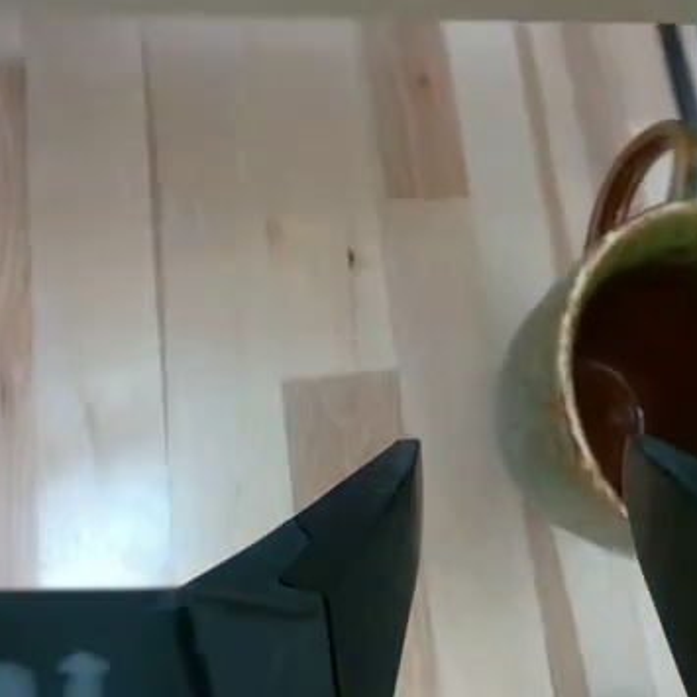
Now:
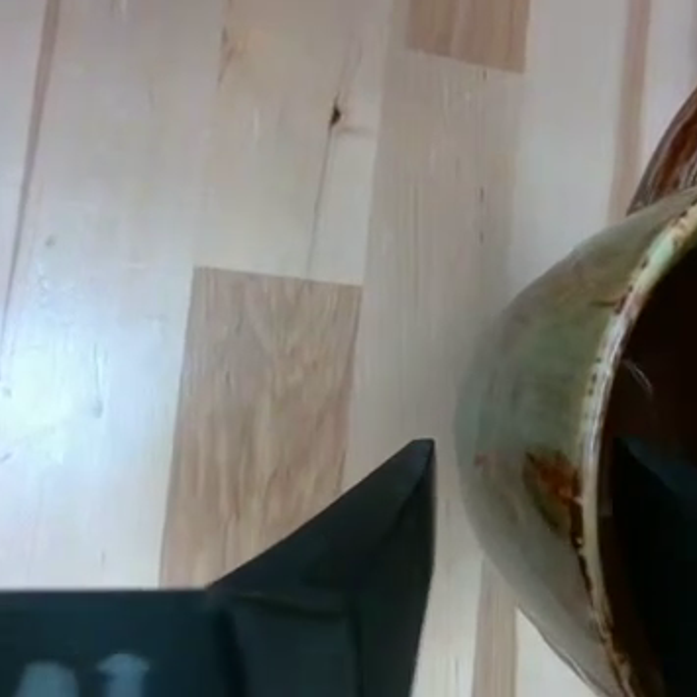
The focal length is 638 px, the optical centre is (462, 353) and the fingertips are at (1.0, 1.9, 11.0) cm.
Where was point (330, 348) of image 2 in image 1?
[385, 415]
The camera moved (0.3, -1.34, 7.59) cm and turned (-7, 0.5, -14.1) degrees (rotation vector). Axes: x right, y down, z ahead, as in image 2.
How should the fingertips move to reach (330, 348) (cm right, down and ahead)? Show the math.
In image 1: (385, 415)
Lens distortion: small
Without the rotation = (385, 415) rotated by (7, -0.5, 14.1) degrees = (376, 316)
Disparity in x = 376 - 330 = 46 px
Pixels from centre = 376 - 462 = -86 px
Depth = (focal length * move right - pixels from centre * move ahead) / disparity = (638 * 0.3 - (-86) * 7.59) / 46 = (191.4 - (-652.74)) / 46 = 844.14 / 46 = 18.4 cm
Right of the camera = (x - centre x) * depth / focal length = (330 - 462) * 18.4 / 638 = -3.8 cm
Down from the camera = (y - centre y) * depth / focal length = (348 - 353) * 18.4 / 638 = -0.1 cm
From the fingertips = (right, down, depth) - fingertips = (-3.8, -0.1, 18.4) - (1.0, 1.9, 11.0) = (-4.8, -2.0, 7.4) cm
Between the fingers? no
